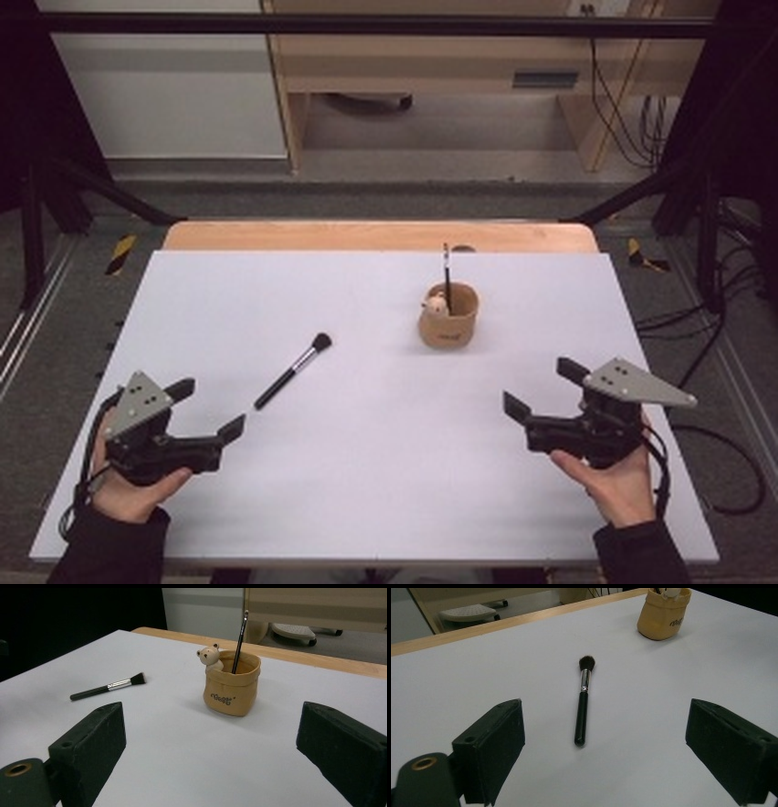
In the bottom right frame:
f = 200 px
**Question:** Estimate how far the black makeup brush at (583, 701) lies from the tan pouch-shaped holder at (664, 611) in the physical scene. No need to be exact.
**Answer:** 22cm

**Question:** How far back from the lens is the surface at (491, 649)? No need to be exact.
**Answer:** 34cm

**Question:** camera to the tan pouch-shaped holder at (664, 611) distance pls
No need to be exact.
**Answer:** 33cm

**Question:** Work out how far the surface at (491, 649) is from the surface at (447, 642). No need to be exact.
**Answer:** 13cm

**Question:** How far back from the lens is the black makeup brush at (583, 701)? No need to be exact.
**Answer:** 24cm

**Question:** Could you tell me how far apart the surface at (508, 779) and the surface at (478, 761) really are? No need to be exact.
**Answer:** 14cm

